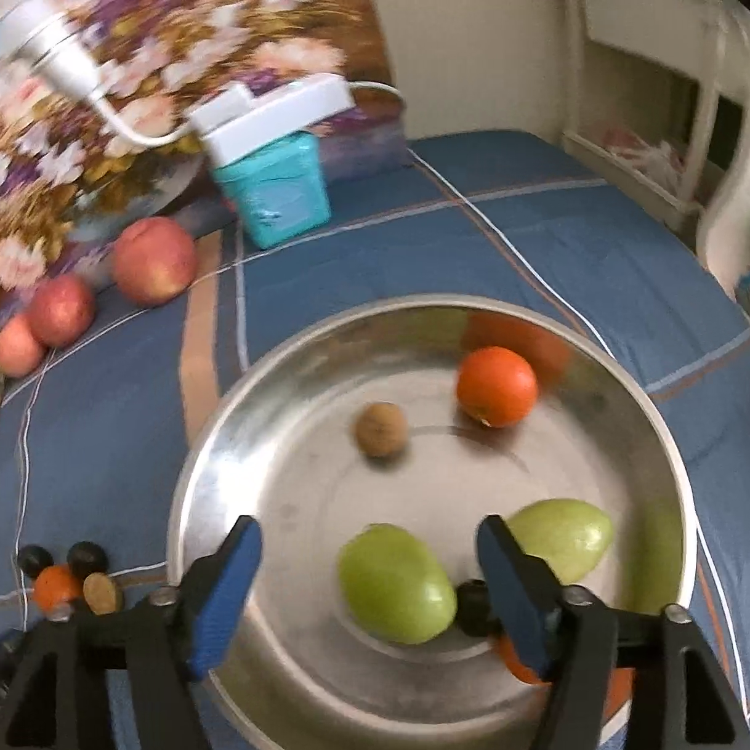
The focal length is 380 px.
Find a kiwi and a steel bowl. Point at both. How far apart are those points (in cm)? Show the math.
Kiwi: at (381, 428), depth ~ 16.6 cm
Steel bowl: at (221, 419), depth ~ 17.1 cm
Difference across the image ~ 7.6 cm
Depth difference = 17.1 - 16.6 = 0.5 cm
Straight-line distance = sqrt(difference across the image**2 + depth difference**2) = sqrt(7.6**2 + 0.5**2) = 7.6 cm
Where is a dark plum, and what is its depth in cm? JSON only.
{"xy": [471, 607], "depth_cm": 12.7}
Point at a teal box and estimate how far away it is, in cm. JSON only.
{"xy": [276, 191], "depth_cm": 24.0}
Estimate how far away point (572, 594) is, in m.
0.07
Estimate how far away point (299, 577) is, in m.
0.16
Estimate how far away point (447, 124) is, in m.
0.34
